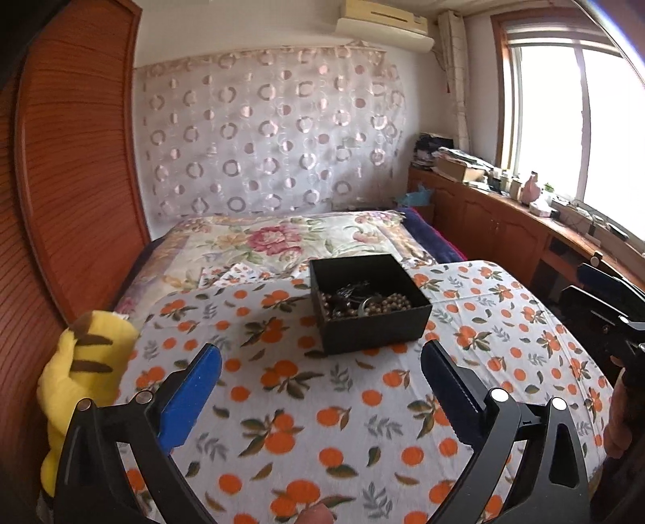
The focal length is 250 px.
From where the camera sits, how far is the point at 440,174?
5.745ft

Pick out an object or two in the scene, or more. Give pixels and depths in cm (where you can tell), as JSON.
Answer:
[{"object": "floral quilt", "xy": [290, 238], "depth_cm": 117.5}, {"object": "circle-patterned curtain", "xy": [274, 141], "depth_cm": 179.3}, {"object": "cloth", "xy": [323, 403], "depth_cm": 22.3}, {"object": "yellow plush", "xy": [81, 363]}]

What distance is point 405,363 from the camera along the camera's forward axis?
0.863 feet

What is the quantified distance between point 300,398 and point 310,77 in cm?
216.3

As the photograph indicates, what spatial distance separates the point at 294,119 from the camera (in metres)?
1.722

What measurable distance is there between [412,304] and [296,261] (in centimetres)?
73.8

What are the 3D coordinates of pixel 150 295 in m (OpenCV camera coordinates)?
(-0.558, 0.069, 0.665)

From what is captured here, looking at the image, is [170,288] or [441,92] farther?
[441,92]

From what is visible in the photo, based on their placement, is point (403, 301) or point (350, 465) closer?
point (350, 465)

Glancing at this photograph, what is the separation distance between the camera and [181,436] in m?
0.062

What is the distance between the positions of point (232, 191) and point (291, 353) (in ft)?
6.455

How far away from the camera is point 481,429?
53 mm

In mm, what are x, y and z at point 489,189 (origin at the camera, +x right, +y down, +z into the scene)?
(1201, -609, 1410)

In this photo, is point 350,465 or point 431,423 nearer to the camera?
point 350,465

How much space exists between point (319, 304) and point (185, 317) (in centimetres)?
20.6

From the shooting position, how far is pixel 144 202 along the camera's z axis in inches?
68.53

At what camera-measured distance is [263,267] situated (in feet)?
3.170

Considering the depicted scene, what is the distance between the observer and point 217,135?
164.8 cm
